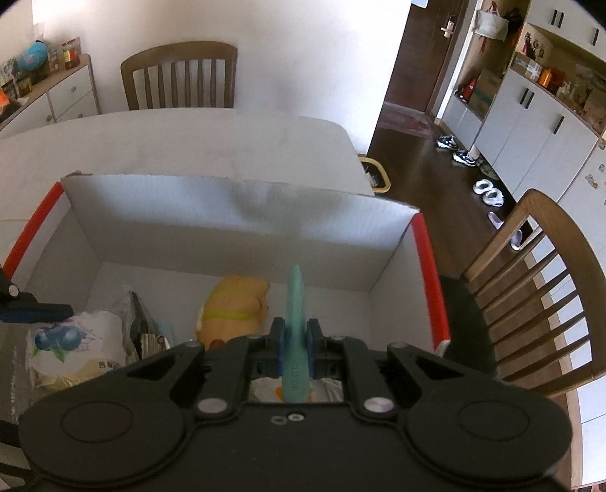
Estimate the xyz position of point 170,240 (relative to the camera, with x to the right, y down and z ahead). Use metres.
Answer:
(-0.105, -0.015, 0.217)

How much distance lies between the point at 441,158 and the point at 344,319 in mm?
2310

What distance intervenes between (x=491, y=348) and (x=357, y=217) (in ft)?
2.19

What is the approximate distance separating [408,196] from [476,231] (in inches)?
19.91

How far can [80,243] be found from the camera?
0.20 m

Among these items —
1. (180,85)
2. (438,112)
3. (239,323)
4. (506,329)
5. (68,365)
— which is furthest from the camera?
(438,112)

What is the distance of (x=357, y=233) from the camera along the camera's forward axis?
0.20m

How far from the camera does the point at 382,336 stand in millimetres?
211

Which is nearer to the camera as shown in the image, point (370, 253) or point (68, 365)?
point (68, 365)

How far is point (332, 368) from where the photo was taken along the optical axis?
0.09 meters

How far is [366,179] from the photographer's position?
376 millimetres

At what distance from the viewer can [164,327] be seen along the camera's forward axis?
0.21 metres

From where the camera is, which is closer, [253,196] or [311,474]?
[311,474]

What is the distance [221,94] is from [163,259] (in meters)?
0.99

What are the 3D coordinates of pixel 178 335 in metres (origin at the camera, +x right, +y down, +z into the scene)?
(-0.099, 0.064, 0.216)

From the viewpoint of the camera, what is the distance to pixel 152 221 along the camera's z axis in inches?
7.88

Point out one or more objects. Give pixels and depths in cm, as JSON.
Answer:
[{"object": "small bin", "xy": [375, 174], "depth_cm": 124.6}, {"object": "slim teal stick", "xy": [294, 314], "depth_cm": 13.3}, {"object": "blueberry snack packet", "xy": [72, 341], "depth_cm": 11.8}]

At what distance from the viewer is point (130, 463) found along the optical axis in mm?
32
